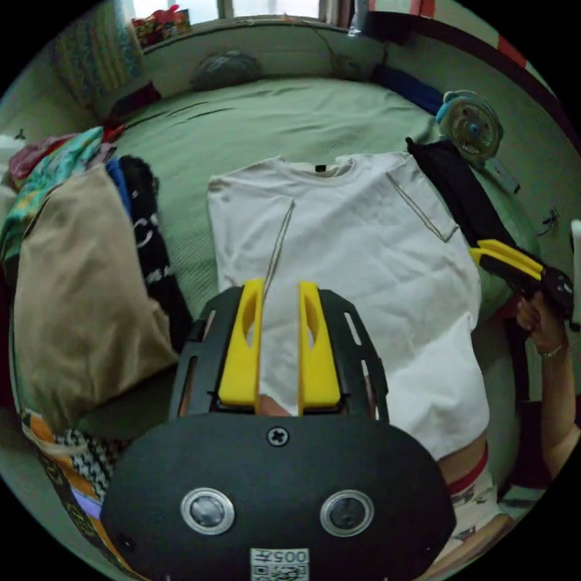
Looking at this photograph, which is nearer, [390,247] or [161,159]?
[390,247]

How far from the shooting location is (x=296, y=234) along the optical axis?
35.1 centimetres

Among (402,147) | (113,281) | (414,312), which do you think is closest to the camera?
(113,281)

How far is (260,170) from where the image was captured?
1.335 ft

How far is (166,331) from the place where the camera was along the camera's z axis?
22.5 centimetres

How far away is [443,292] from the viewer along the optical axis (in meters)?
0.329

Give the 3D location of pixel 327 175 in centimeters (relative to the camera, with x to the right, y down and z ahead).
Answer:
(9.3, -27.8, 40.7)

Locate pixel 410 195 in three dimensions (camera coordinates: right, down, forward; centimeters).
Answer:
(32.1, -25.2, 40.9)

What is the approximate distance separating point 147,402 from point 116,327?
0.184 m

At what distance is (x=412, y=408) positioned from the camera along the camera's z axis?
0.836ft

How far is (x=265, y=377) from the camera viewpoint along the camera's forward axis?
0.290 m

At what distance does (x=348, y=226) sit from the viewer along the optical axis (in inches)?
14.22

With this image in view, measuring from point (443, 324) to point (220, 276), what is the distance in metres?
0.455

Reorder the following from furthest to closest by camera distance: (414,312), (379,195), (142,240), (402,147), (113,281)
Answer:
(402,147)
(379,195)
(414,312)
(142,240)
(113,281)

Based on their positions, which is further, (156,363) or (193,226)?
(193,226)

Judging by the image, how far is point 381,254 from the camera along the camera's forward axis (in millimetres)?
350

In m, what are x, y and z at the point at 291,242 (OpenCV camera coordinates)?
(0.002, -0.090, 0.347)

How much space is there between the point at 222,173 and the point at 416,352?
58.8 centimetres

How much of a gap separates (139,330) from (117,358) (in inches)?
2.32

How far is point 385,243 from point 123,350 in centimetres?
49.2

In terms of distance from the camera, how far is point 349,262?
341mm

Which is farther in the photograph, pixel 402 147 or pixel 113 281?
pixel 402 147

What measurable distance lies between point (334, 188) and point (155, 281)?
401 millimetres
